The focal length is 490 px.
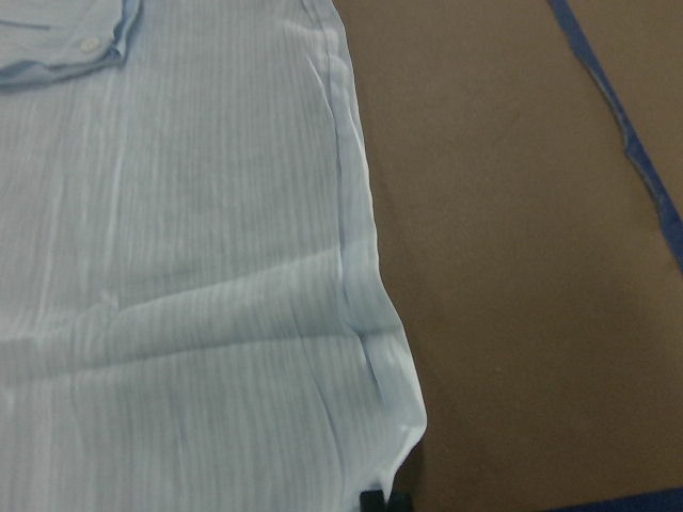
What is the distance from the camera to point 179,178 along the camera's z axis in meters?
0.26

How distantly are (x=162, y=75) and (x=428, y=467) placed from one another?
26.0 cm

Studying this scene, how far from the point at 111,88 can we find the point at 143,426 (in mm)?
204

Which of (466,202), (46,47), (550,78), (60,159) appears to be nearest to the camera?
(466,202)

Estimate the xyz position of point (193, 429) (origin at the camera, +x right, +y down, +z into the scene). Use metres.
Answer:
(-0.061, 0.072, 0.203)

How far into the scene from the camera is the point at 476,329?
204 mm

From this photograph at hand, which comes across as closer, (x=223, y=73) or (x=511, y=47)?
(x=511, y=47)

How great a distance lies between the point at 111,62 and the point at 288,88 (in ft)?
0.40

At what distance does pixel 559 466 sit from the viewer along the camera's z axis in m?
0.18

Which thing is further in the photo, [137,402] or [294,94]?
[294,94]

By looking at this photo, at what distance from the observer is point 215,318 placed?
0.22 meters

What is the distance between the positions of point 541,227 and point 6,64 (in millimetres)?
337

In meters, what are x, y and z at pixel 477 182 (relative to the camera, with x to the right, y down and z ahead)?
(0.064, -0.034, 0.233)

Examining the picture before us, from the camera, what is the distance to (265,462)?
193 mm

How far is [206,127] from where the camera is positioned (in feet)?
0.90

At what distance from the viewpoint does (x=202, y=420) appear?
0.20 m

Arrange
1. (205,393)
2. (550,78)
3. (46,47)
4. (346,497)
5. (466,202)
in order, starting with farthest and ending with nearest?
(46,47), (550,78), (466,202), (205,393), (346,497)

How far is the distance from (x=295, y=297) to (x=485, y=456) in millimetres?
100

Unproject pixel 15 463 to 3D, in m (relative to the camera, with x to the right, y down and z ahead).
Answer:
(-0.139, 0.089, 0.208)

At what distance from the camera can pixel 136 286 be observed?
0.24 meters

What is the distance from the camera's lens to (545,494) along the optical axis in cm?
17.5

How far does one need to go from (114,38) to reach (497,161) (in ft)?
0.81

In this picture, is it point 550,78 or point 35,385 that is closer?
point 35,385
